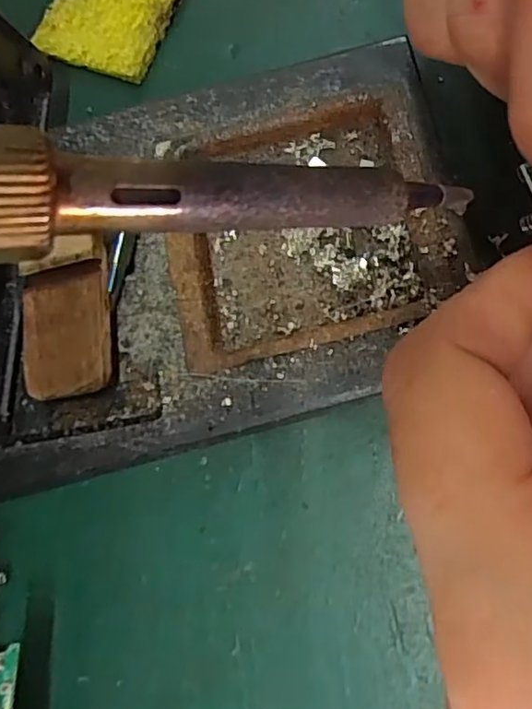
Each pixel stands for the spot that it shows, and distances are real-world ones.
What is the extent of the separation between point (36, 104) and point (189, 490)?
4.85 inches

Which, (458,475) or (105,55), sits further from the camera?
(105,55)

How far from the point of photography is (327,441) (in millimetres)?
175

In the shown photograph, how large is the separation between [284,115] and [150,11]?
0.215 feet

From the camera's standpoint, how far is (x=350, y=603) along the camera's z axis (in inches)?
6.80

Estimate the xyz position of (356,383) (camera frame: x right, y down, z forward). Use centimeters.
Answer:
(2.4, 0.6, 16.2)

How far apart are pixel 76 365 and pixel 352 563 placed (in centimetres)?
8.8

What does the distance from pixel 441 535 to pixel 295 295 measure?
10.3 centimetres

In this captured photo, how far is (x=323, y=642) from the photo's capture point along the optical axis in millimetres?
174

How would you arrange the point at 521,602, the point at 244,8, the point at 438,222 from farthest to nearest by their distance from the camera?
the point at 244,8 > the point at 438,222 > the point at 521,602

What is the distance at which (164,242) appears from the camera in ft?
0.580

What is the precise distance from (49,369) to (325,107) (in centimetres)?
10.3

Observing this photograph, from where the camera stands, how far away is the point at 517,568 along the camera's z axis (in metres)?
0.075

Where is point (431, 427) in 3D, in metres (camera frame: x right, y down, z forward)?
(0.024, 0.010, 0.088)

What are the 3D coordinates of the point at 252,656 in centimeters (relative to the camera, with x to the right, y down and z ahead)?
(-0.1, 7.1, 17.8)

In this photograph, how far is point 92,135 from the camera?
0.185 m

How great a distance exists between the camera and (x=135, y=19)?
19.1 cm

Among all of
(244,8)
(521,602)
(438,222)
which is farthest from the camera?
(244,8)

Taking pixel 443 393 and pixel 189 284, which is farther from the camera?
pixel 189 284

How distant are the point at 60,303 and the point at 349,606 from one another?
0.357 ft

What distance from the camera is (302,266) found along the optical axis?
0.577 feet

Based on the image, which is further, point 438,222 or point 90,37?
point 90,37

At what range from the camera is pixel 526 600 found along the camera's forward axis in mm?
74
